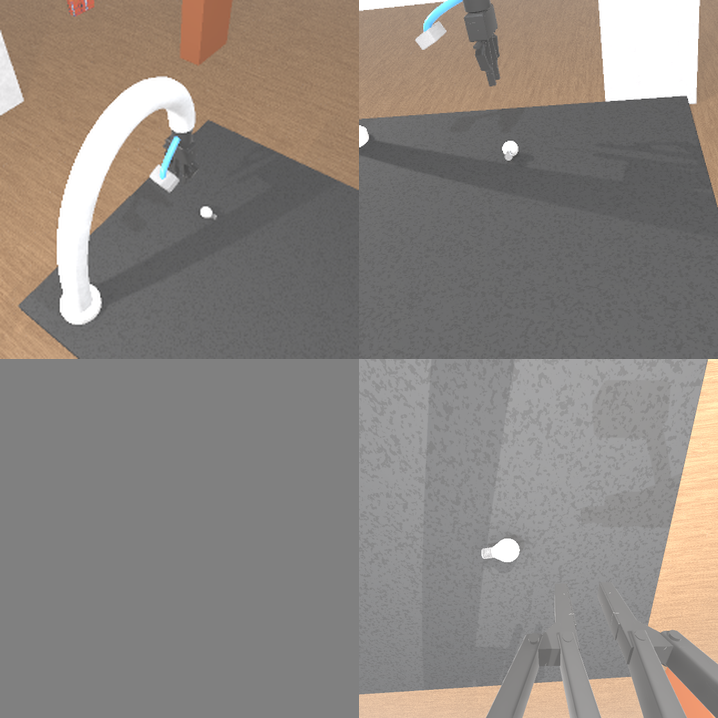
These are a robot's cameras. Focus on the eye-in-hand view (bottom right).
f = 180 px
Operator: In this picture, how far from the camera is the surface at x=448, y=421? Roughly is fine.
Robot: Roughly 7 in from the viewpoint.
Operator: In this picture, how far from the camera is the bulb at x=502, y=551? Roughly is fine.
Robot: Roughly 9 in from the viewpoint.
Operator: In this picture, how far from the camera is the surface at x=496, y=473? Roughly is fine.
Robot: Roughly 8 in from the viewpoint.
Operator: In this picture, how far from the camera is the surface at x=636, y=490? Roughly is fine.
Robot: Roughly 8 in from the viewpoint.
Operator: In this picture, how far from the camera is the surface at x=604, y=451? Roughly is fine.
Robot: Roughly 8 in from the viewpoint.
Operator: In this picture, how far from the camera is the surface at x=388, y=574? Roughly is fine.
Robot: Roughly 10 in from the viewpoint.
